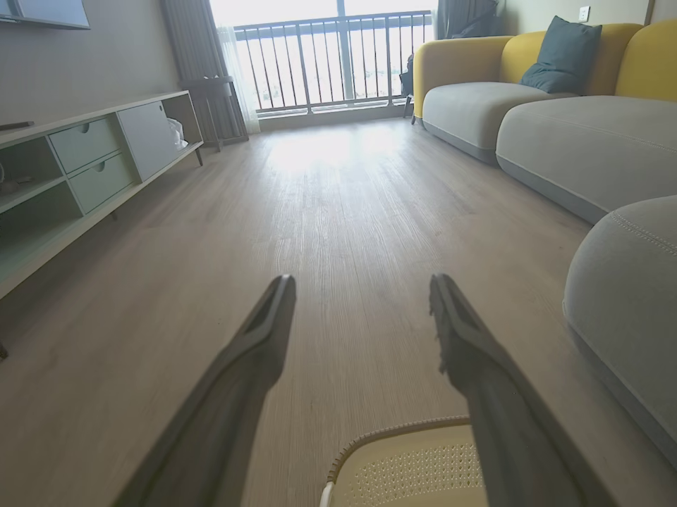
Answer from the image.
The Euclidean distance from the surface at [423, 305] to the surface at [643, 72] measures 1422 mm.
The camera's distance to the surface at [513, 143] comes out to 1458 mm.
From where the picture was taken, the surface at [643, 72] is about 1257 mm away.
The camera's distance to the surface at [271, 109] comes out to 3521 mm.
